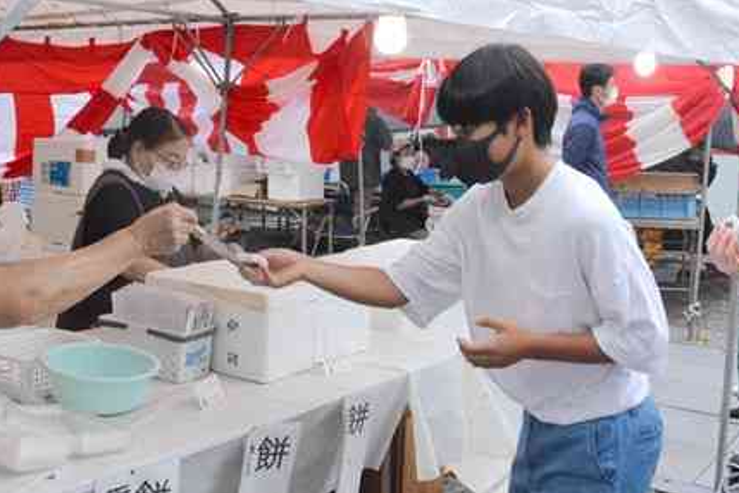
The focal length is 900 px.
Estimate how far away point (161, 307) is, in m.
2.961
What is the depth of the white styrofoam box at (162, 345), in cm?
292.2
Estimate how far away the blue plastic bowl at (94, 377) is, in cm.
252.5
